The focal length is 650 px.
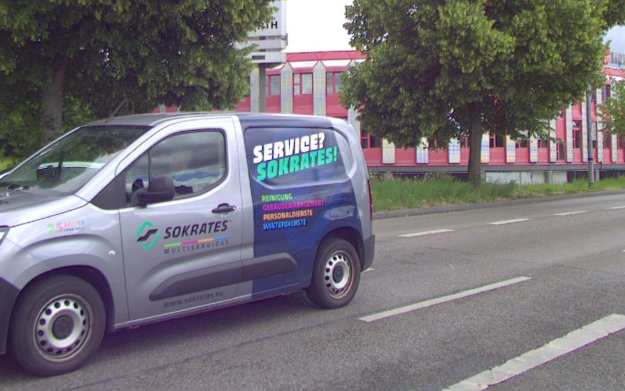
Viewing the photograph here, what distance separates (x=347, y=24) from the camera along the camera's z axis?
24882mm

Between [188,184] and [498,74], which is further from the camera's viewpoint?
[498,74]

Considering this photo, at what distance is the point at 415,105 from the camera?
21.0m

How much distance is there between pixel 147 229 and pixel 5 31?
362 inches

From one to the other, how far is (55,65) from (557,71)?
14.8 metres

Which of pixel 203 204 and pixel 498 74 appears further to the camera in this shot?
pixel 498 74

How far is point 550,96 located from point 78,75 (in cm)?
1619

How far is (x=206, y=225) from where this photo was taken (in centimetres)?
507

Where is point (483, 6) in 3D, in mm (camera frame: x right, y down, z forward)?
(4711, -5080, 18460)

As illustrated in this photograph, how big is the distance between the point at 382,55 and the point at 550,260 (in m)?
13.0

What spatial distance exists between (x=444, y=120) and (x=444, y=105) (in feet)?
1.61

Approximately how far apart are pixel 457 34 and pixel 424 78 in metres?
2.21

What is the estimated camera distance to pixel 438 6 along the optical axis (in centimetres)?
1974

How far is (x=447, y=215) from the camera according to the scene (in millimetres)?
15559

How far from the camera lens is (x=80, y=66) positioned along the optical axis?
43.6 ft

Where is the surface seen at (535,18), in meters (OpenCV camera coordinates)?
(6.42, -4.95, 19.46)

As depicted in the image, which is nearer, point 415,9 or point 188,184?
point 188,184

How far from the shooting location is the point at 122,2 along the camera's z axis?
10.3 meters

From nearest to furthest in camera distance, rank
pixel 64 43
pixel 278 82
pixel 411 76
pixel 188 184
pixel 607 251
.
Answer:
1. pixel 188 184
2. pixel 607 251
3. pixel 64 43
4. pixel 411 76
5. pixel 278 82

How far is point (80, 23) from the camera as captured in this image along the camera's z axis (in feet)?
40.6

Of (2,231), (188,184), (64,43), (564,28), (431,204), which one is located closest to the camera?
(2,231)

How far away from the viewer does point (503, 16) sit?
20164mm

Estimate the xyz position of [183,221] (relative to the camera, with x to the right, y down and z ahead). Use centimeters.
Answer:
(-98, 19, 489)
